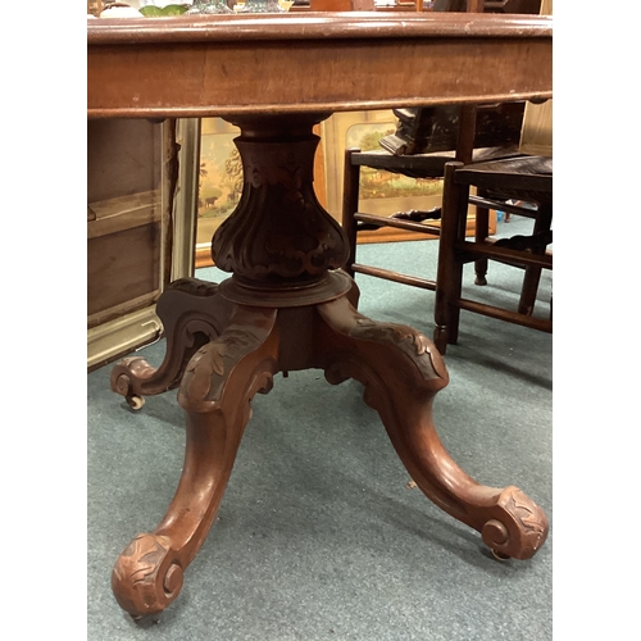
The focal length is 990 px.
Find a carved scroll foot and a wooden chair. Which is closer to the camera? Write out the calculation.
Carved scroll foot: pixel (204, 458), depth ~ 142.1 cm
Wooden chair: pixel (505, 250), depth ~ 202.8 cm
Depths: 142.1 < 202.8
Closer: carved scroll foot
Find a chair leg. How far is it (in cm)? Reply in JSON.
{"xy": [450, 260], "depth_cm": 212.0}
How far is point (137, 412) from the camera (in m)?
1.865
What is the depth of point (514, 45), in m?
1.089
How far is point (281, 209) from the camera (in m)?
1.515
